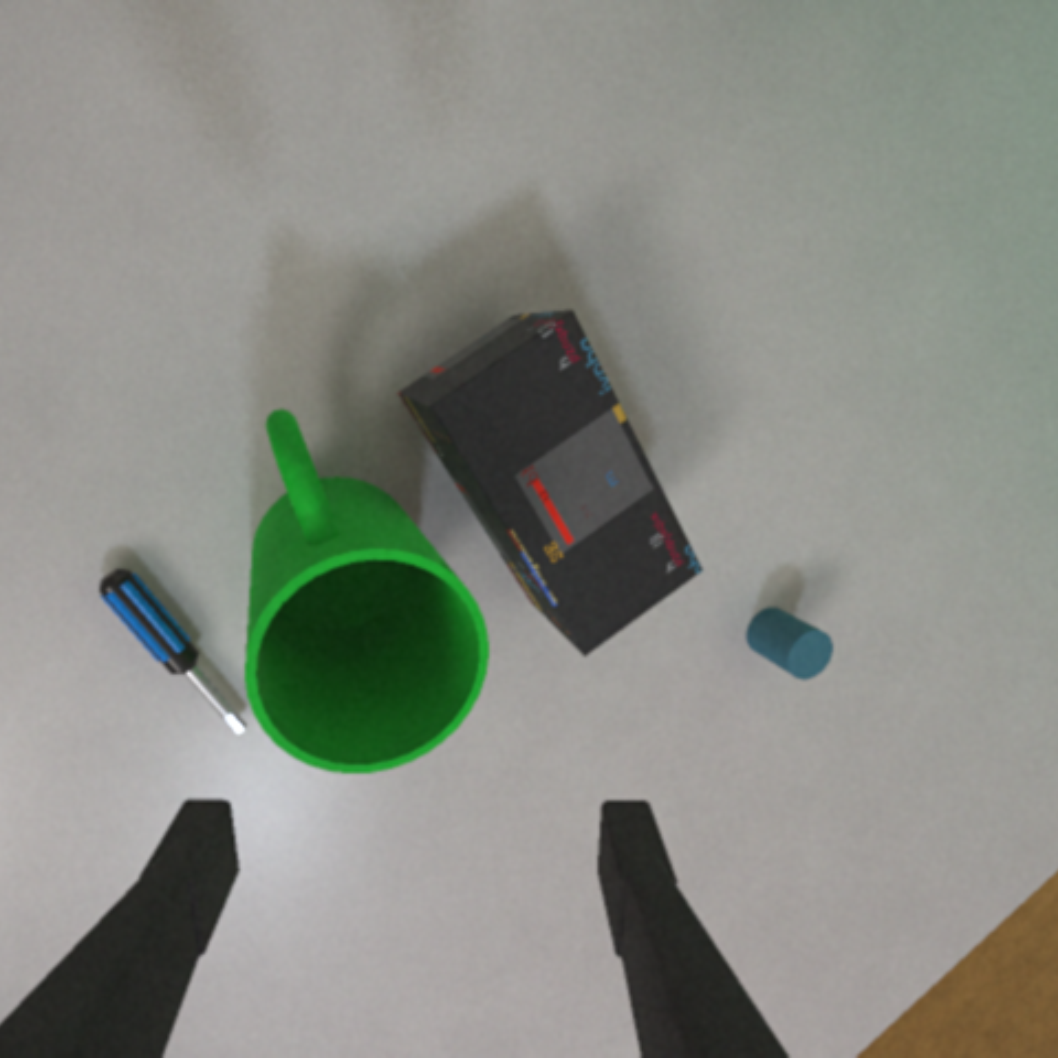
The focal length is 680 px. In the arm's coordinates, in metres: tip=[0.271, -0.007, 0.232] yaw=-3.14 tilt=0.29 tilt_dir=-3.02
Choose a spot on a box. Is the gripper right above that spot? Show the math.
Box: pixel (554, 474)
Spot straight below the gripper: (326, 541)
Error right in the picture ≈ 0.078 m
Error up in the picture ≈ 0.035 m
Picture right, in the arm's axes = (cos(yaw), sin(yaw)) = (cos(-3.14), sin(-3.14)) = (-1.000, -0.002)
Picture up, in the arm's axes = (-sin(yaw), cos(yaw)) = (0.002, -1.000)
Move = error right · picture right + error up · picture up = 0.078 · (-1.000, -0.002) + 0.035 · (0.002, -1.000) = (-0.078, -0.035) m
Target = tip + move = (0.271, -0.007) + (-0.078, -0.035) = (0.193, -0.042) m
Distance to move = √((-0.078)² + (-0.035)²) = 0.085 m
Lined up (within 0.02 m)? 0.085 ≥ 0.02, so no
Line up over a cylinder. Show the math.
Cylinder: pixel (790, 642)
Spot straight below the gripper: (326, 541)
Error right in the picture ≈ 0.221 m
Error up in the picture ≈ -0.064 m
Picture right, in the arm's axes = (cos(yaw), sin(yaw)) = (cos(-3.14), sin(-3.14)) = (-1.000, -0.002)
Picture up, in the arm's axes = (-sin(yaw), cos(yaw)) = (0.002, -1.000)
Move = error right · picture right + error up · picture up = 0.221 · (-1.000, -0.002) + (-0.064) · (0.002, -1.000) = (-0.221, 0.064) m
Target = tip + move = (0.271, -0.007) + (-0.221, 0.064) = (0.050, 0.057) m
Distance to move = √((-0.221)² + 0.064²) = 0.230 m
Lined up already (within 0.02 m)? 0.230 ≥ 0.02, so no
